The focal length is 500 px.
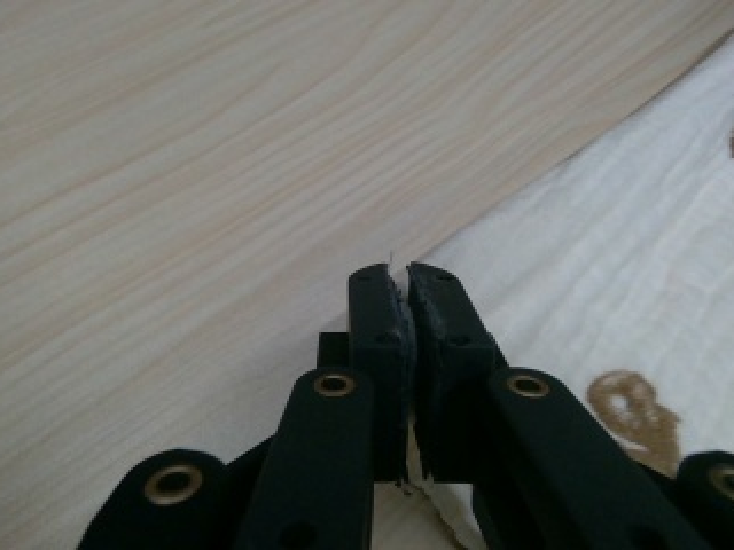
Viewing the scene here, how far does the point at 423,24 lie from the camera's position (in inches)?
9.07

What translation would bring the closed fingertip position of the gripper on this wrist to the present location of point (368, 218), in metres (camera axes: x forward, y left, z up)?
(0.060, 0.007, 0.026)

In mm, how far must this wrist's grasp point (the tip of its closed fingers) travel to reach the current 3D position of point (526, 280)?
66

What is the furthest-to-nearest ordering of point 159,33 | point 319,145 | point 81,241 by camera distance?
1. point 159,33
2. point 319,145
3. point 81,241

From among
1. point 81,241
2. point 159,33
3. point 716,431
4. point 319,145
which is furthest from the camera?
point 159,33

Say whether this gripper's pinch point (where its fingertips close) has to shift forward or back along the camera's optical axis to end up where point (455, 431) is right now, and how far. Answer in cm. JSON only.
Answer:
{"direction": "back", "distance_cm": 3.3}

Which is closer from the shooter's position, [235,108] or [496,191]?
[496,191]

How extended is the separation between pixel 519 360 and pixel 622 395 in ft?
0.098

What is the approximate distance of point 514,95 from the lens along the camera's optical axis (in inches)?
8.09

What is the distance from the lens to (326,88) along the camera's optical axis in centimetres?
20.7

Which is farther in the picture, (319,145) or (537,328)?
(319,145)

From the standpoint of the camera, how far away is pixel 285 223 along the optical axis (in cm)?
17.1

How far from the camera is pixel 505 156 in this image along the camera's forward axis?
18.8 cm

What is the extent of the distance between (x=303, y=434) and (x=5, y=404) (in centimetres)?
12.4

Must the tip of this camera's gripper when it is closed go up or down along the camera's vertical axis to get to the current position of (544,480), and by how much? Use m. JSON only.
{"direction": "down", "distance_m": 0.016}

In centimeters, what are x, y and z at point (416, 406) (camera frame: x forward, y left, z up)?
(8.9, -0.9, -2.4)

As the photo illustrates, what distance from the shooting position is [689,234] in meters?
0.170

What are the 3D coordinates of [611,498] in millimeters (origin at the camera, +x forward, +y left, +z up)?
(52, -25, -23)

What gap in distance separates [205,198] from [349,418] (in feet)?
0.437

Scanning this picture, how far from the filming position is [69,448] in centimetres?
13.3

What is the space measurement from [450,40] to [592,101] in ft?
0.223

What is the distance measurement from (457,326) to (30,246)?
0.509 feet

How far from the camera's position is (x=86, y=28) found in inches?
9.00

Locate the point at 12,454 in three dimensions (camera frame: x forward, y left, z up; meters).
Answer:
(0.132, 0.097, -0.049)

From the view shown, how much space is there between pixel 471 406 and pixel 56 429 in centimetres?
12.0

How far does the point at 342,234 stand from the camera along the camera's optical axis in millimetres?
169

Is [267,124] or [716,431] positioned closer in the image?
[716,431]
